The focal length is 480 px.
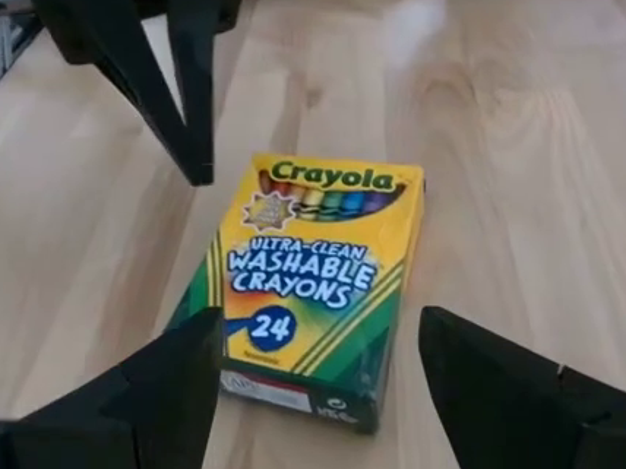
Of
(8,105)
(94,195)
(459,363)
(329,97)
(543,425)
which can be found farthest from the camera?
(8,105)

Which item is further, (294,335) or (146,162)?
(146,162)

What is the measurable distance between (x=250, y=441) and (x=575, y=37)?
0.928 feet

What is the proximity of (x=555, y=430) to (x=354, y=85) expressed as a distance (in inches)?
9.54

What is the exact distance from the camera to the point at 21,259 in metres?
0.21

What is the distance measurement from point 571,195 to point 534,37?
12.9cm

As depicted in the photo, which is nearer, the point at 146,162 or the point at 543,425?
the point at 543,425

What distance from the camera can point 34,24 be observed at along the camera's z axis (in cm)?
37.5

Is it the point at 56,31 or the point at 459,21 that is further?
the point at 459,21

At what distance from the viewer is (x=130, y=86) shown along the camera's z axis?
164 millimetres

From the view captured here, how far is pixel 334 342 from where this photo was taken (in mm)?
147

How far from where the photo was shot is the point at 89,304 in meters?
0.20

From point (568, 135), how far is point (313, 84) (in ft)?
0.45

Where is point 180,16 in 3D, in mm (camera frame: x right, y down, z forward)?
(-46, -75, 160)

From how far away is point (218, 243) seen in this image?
180mm

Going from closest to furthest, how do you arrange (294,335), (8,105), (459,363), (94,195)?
(459,363)
(294,335)
(94,195)
(8,105)

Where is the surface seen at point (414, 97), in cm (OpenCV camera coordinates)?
(5.5, -7.5, 26.6)

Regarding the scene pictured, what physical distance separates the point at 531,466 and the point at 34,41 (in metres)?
0.44

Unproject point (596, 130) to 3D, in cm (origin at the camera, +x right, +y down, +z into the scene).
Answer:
(13.3, -4.9, 23.4)

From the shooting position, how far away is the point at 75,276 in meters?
0.21

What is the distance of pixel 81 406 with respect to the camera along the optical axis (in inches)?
2.31

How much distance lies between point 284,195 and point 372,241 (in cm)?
4.3

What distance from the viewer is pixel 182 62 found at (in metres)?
0.16
